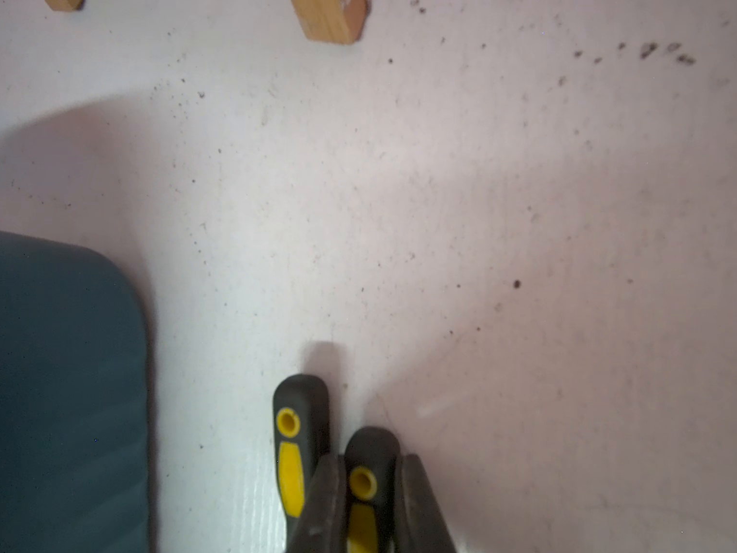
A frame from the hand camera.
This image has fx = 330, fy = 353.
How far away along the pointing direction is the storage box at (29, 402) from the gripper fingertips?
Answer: Roughly 8mm.
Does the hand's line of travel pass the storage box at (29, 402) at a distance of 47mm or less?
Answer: No.
